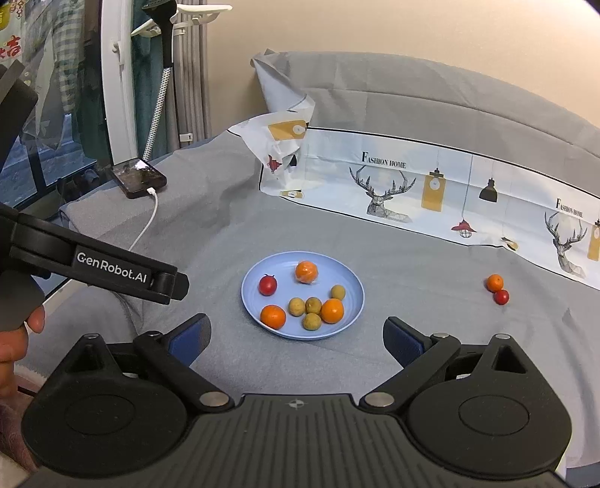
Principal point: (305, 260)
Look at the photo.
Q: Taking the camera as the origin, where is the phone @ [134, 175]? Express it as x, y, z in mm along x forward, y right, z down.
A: (431, -295, -138)
